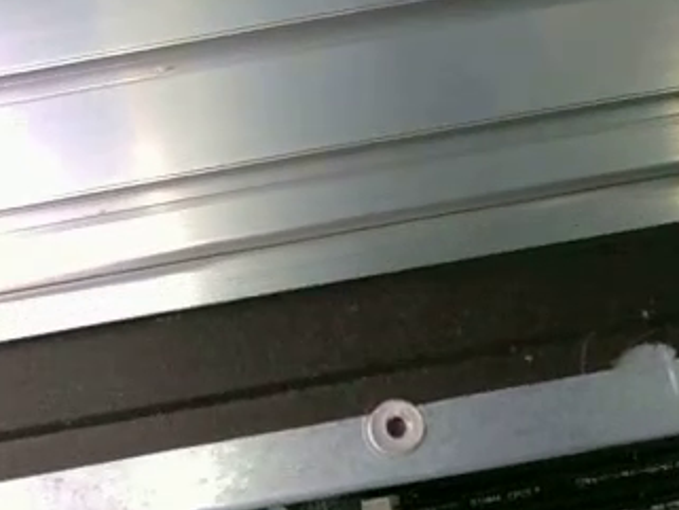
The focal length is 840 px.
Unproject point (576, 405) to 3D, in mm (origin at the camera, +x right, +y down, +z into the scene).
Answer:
(21, 13, 73)

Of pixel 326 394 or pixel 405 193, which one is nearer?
pixel 326 394

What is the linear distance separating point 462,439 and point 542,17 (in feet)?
0.681

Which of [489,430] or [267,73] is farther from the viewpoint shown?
[267,73]

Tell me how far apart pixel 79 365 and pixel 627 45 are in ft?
0.726

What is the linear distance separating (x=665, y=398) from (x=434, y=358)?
2.1 cm

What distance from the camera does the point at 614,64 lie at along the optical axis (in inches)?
9.95

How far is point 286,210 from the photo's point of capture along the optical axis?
0.257m

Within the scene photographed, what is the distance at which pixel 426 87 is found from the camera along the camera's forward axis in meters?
0.255

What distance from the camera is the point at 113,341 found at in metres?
0.075

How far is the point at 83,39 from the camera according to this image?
261 mm

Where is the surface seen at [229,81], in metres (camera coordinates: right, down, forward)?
(-0.033, -0.051, 0.258)

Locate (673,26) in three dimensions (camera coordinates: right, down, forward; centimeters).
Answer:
(10.1, -6.9, 25.3)

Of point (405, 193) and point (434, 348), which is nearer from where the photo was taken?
point (434, 348)

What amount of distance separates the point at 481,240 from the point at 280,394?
0.188 metres

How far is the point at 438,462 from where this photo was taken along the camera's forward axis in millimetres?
73

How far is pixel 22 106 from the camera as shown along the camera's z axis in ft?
0.854

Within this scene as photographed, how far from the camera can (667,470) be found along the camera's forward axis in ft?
0.697

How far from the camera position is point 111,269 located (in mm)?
258
